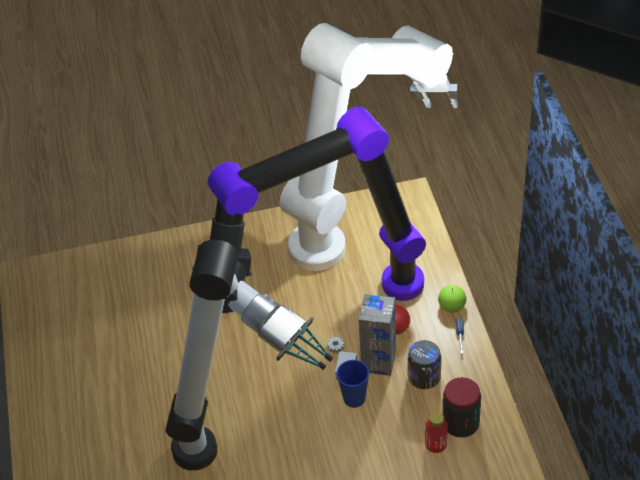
1. Between the cup at pixel (353, 382) and the jar at pixel (462, 407), who has larger size in reality?
jar
2. Does the jar at pixel (462, 407) stretch wider than 0.045 m? Reply YES or NO.
YES.
3. I'd like to know the distance between the cup at pixel (353, 382) and the jar at pixel (462, 407). I need it in metres. Round it.
0.3
4. Is the breadth of the cup at pixel (353, 382) smaller than 0.08 m? Reply YES or NO.
YES.
5. What's the camera depth reading for the jar at pixel (462, 407)? I need it in metres. Round it.
2.7
